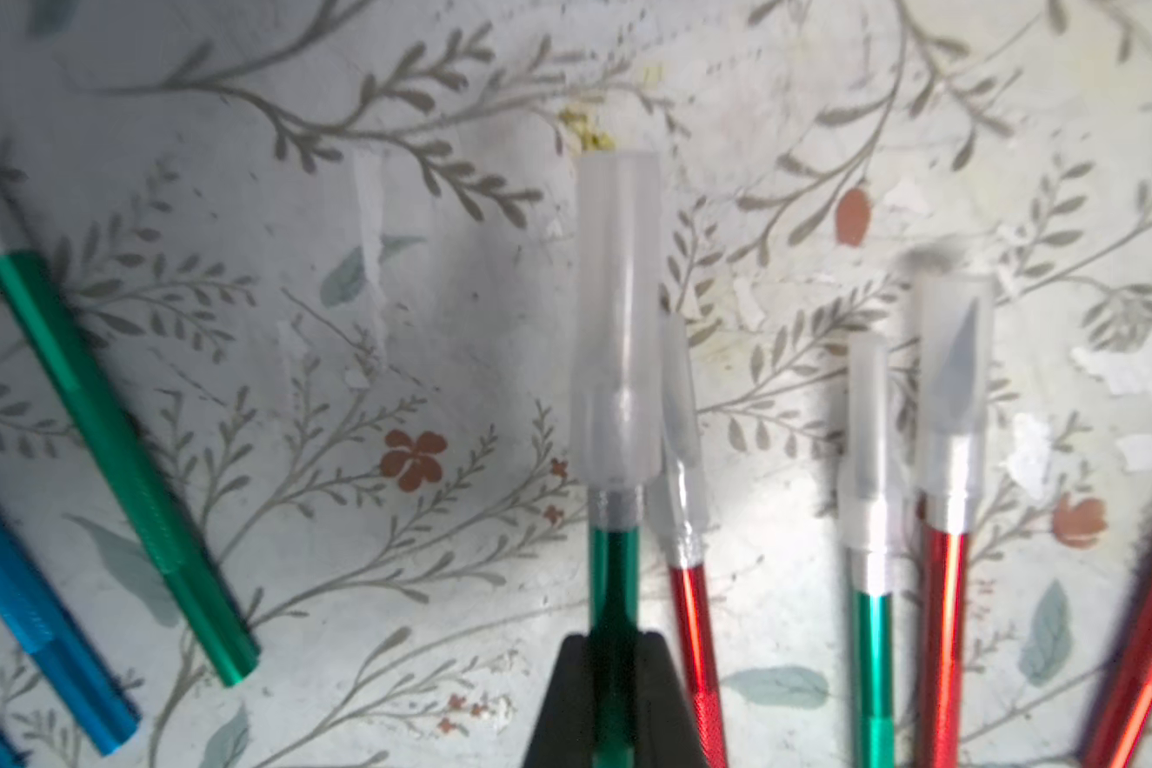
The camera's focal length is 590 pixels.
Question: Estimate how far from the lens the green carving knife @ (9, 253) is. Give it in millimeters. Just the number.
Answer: 114

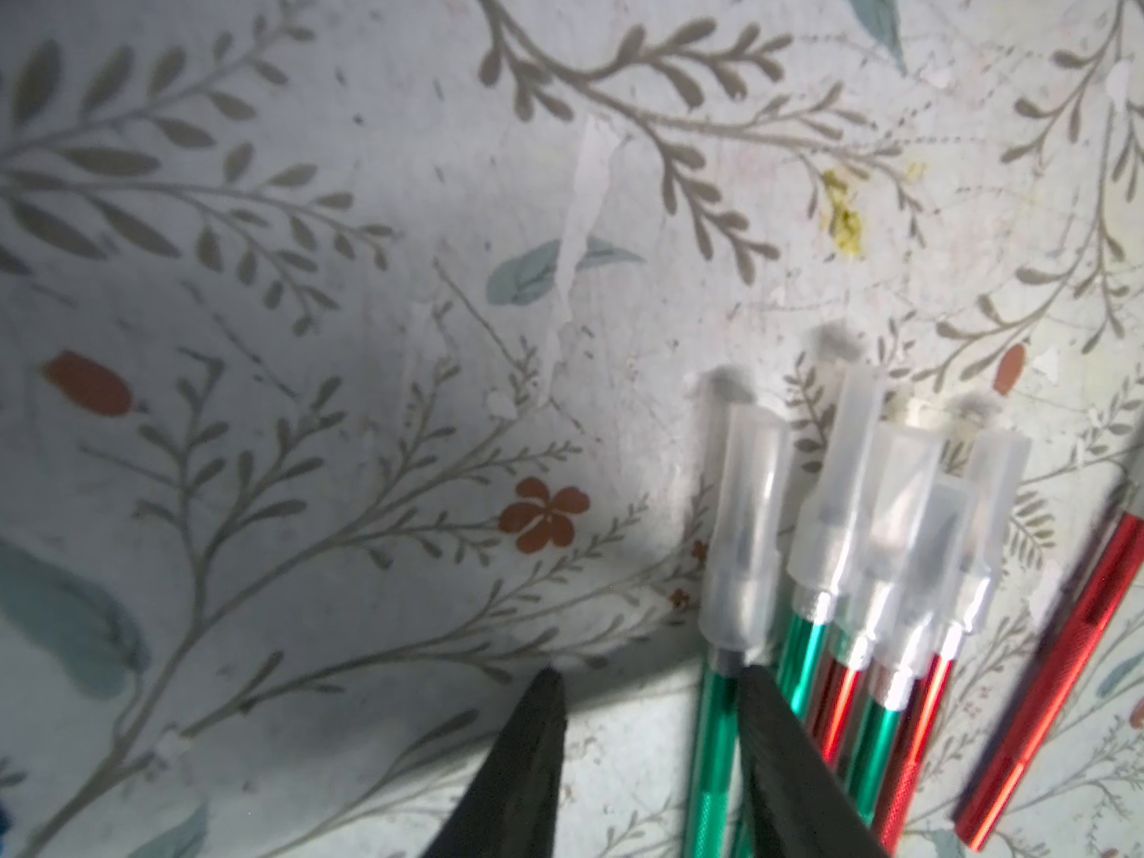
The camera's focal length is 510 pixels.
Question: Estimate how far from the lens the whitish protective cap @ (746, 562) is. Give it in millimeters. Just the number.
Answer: 95

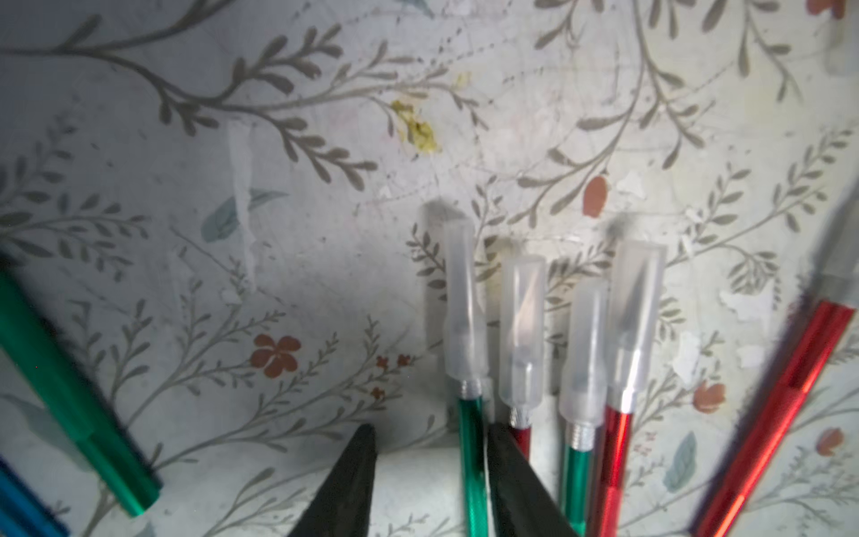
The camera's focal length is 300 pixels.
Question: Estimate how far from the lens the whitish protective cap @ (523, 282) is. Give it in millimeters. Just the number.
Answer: 86

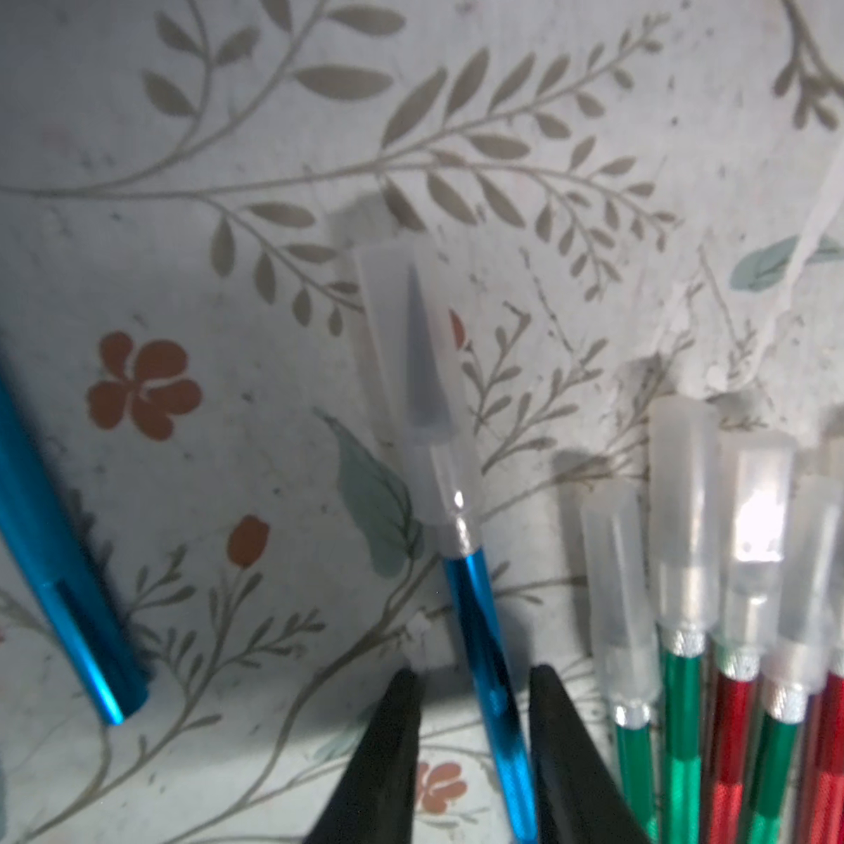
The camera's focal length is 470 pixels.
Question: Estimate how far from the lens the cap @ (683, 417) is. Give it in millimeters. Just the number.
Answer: 83

